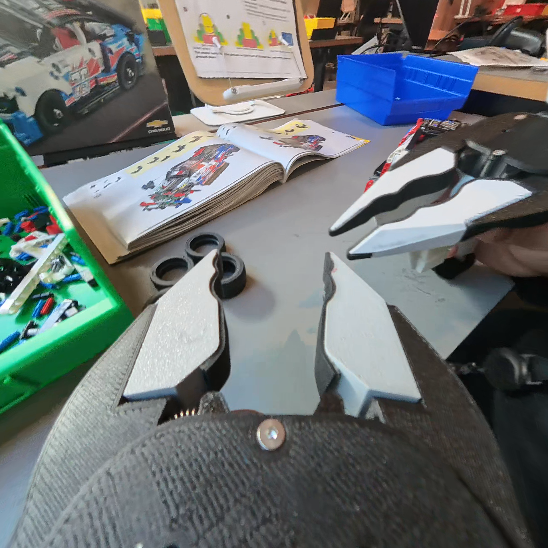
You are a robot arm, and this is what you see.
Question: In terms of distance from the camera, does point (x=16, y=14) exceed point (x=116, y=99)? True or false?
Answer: False

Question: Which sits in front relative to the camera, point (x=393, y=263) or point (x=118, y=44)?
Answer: Point (x=393, y=263)

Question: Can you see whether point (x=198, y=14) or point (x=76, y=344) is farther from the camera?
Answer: Point (x=198, y=14)

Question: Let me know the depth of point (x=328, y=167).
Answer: Roughly 406 mm

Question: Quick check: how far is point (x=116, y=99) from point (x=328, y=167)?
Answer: Roughly 424 mm

